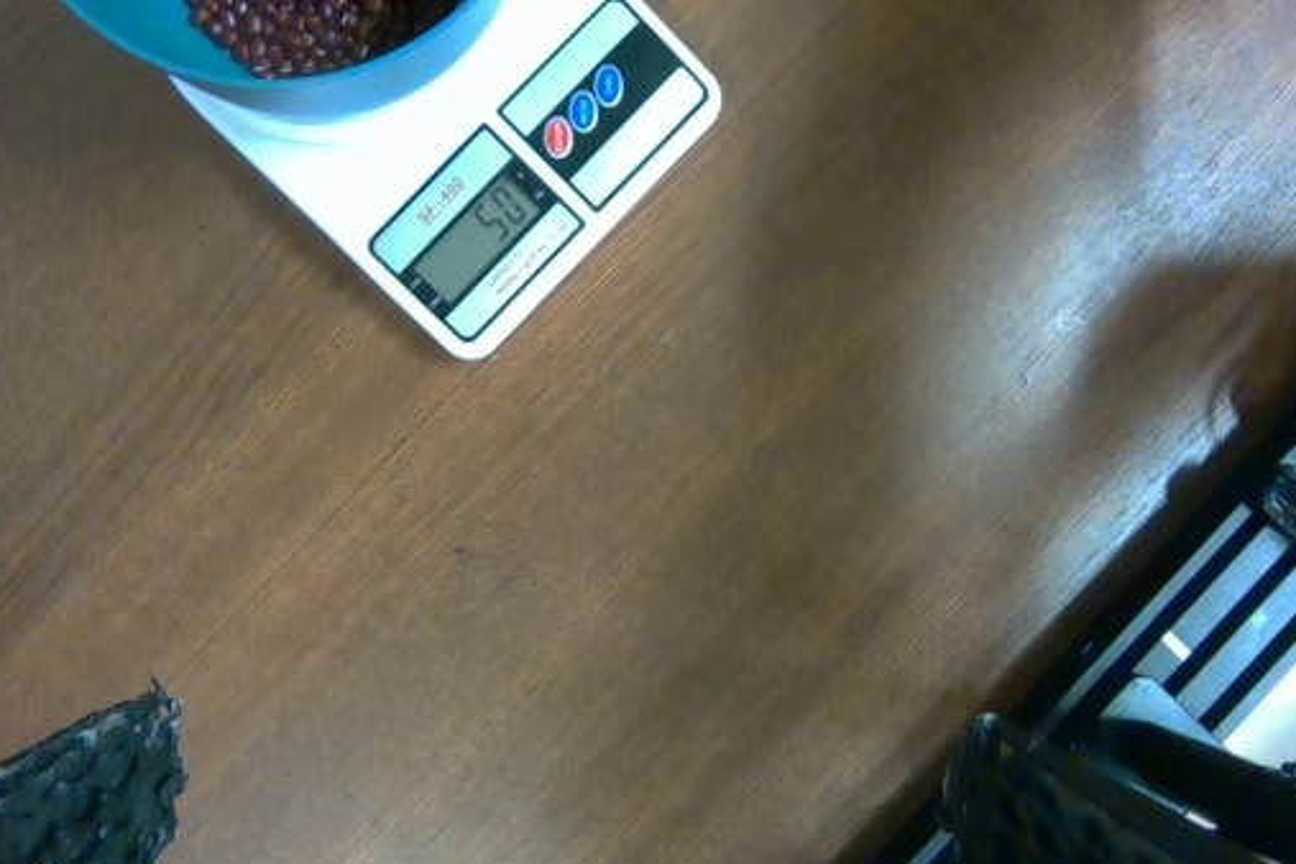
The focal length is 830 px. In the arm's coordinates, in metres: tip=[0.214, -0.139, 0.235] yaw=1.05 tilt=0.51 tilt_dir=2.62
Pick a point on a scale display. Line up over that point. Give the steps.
Scale display: pixel (481, 226)
Where the gripper would land: (576, 574)
Gap right in the image ≈ -0.039 m
Gap up in the image ≈ 0.138 m
Image right, in the arm's axes = (cos(yaw), sin(yaw)) = (cos(1.05), sin(1.05)) = (0.498, 0.867)
Image up, in the arm's axes = (-sin(yaw), cos(yaw)) = (-0.867, 0.498)
Move = gap right · image right + gap up · image up = -0.039 · (0.498, 0.867) + 0.138 · (-0.867, 0.498) = (-0.139, 0.035) m
Goal = tip + move = (0.214, -0.139) + (-0.139, 0.035) = (0.075, -0.104) m
Distance to move = √((-0.139)² + 0.035²) = 0.143 m
Lined up to begin with (within 0.02 m)? 0.143 ≥ 0.02, so no
